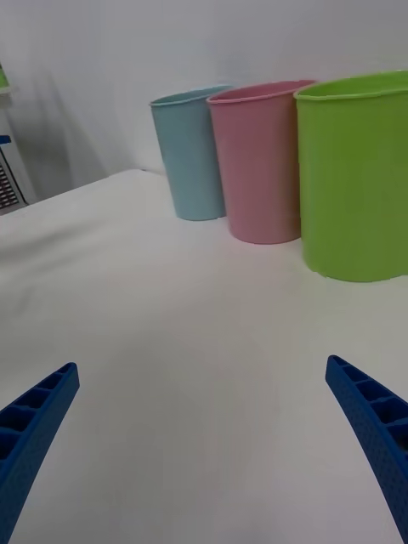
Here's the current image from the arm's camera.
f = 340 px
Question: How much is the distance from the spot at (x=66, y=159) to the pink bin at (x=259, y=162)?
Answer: About 1449 mm apart.

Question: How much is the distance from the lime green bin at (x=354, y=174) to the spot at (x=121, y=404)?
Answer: About 343 mm apart.

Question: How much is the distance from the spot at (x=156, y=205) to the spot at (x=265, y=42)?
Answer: About 390 mm apart.

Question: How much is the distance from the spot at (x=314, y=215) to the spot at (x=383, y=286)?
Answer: About 123 mm apart.

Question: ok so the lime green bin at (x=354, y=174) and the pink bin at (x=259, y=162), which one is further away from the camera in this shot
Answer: That would be the pink bin.

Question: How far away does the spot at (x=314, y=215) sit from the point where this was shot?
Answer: About 423 mm from the camera.

